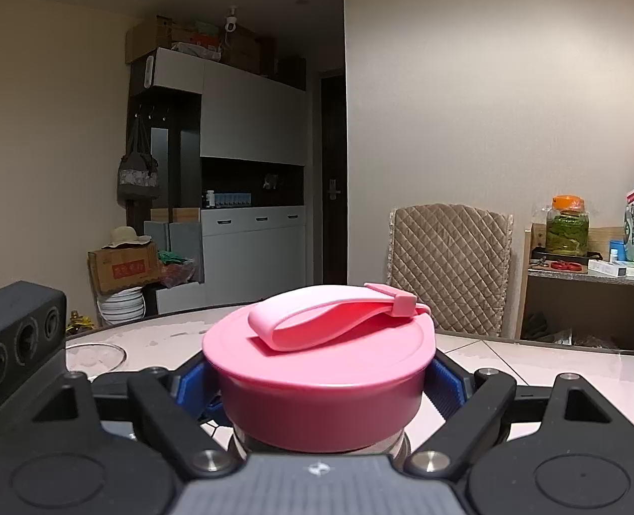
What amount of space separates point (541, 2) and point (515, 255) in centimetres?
96.1

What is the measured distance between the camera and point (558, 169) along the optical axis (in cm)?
103.7

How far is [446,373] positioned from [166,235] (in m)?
2.598

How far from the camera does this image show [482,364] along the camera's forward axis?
452 millimetres

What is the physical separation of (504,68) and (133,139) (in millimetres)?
2132

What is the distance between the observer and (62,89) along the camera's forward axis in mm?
1700

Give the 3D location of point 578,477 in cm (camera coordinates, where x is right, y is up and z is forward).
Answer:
(4.1, -3.4, 4.0)

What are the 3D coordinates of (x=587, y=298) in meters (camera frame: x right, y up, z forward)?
(0.840, -0.125, 0.942)

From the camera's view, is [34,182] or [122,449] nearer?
[122,449]

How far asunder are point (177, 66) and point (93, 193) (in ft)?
3.107

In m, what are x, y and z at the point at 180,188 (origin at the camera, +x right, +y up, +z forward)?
(-0.933, 0.471, 2.413)

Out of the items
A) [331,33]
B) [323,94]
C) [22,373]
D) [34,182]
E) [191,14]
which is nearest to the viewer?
[22,373]

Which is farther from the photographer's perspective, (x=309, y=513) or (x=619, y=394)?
(x=619, y=394)

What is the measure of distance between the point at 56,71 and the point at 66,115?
0.300 metres

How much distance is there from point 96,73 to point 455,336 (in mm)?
2454

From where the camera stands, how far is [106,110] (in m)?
1.985

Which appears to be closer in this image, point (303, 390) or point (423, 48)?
point (303, 390)

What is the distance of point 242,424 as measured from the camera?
0.112 meters

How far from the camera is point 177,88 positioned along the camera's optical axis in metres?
2.054

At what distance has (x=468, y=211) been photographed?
1.120 metres

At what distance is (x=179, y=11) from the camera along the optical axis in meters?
2.003

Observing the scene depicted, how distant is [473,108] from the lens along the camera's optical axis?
3.866ft

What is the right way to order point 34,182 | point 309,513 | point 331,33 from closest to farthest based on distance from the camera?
point 309,513 → point 34,182 → point 331,33
